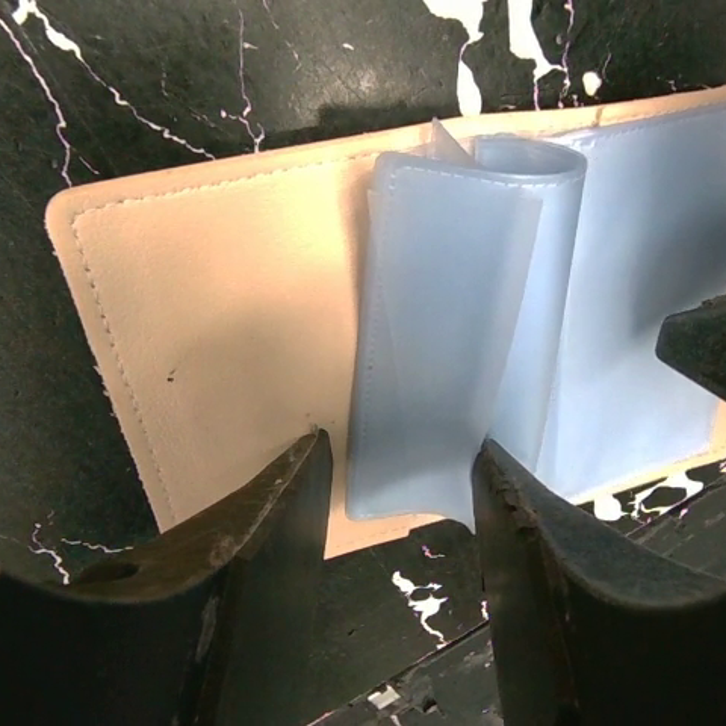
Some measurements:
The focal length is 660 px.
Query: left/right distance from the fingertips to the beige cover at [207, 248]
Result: 3.4 cm to the left
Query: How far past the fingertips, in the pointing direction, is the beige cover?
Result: 1.1 cm
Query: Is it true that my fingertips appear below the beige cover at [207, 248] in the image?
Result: yes
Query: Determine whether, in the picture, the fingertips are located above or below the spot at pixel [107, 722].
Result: above
